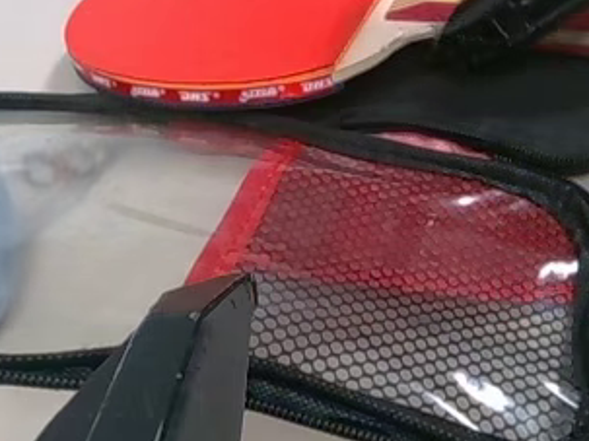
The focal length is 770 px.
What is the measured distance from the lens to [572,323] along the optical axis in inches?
7.78

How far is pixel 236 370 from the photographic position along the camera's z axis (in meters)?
0.090

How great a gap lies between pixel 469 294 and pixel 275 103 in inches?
4.92

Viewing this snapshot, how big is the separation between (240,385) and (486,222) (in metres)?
0.152

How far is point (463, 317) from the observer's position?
20.3 centimetres

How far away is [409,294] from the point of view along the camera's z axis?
0.212m

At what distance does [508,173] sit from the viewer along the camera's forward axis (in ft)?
0.772

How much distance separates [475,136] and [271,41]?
97 millimetres

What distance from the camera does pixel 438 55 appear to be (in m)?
0.301

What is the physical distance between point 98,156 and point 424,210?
0.138m

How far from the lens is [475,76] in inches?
11.60

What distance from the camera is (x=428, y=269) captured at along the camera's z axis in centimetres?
22.0

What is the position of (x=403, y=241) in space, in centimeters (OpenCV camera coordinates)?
(3.3, 0.7, 22.9)

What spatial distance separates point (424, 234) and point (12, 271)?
0.467 feet

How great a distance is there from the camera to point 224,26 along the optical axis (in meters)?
0.327

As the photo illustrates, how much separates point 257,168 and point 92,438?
201 millimetres

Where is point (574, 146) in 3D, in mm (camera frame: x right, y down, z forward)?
(97, -25, 256)

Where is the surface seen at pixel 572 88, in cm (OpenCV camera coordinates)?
(10.4, -4.9, 27.7)
